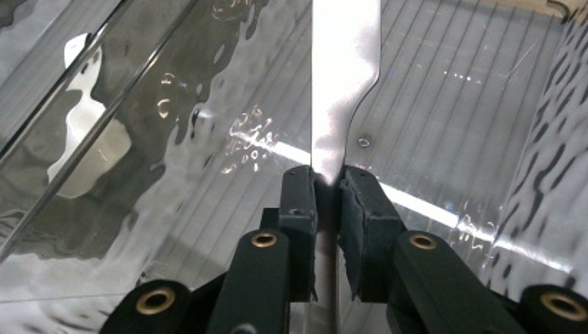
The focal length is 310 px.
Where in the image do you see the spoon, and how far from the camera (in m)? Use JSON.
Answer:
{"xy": [102, 154], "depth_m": 0.112}

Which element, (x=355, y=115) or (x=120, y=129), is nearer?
(x=120, y=129)

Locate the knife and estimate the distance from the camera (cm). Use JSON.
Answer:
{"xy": [342, 75], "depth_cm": 9.5}

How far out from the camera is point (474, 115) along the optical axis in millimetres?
169

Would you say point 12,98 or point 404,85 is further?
point 12,98

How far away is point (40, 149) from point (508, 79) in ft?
0.744

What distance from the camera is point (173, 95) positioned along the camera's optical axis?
0.434 feet

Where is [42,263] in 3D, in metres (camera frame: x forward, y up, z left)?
(0.106, -0.033, 0.087)

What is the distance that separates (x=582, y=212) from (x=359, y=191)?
0.071 metres

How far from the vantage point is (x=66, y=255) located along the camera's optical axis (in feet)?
0.374

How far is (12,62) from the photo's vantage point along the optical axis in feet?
0.749

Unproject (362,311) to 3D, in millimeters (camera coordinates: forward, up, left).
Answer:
(135, -63, -30)

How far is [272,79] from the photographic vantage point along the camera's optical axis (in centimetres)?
19.2

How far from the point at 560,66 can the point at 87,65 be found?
0.735ft

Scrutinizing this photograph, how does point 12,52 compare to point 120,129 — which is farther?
point 12,52

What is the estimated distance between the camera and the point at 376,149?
16.9cm

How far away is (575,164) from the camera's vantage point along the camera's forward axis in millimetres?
108

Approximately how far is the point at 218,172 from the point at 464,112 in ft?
0.461

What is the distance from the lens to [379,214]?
74 mm
